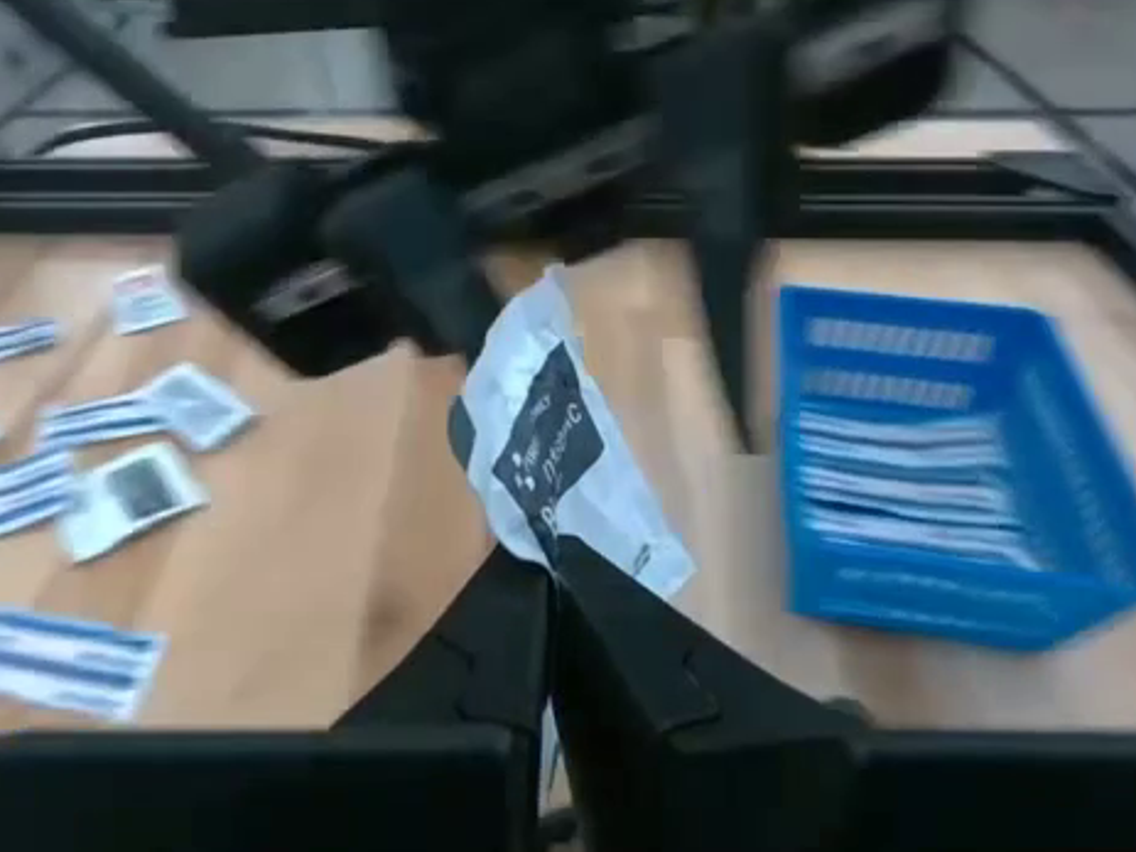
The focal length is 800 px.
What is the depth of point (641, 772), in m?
0.064
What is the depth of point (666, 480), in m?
0.353
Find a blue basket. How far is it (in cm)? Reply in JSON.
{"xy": [894, 359], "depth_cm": 36.3}
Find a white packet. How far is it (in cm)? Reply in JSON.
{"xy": [541, 482], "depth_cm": 10.5}
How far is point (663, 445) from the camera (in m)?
0.369
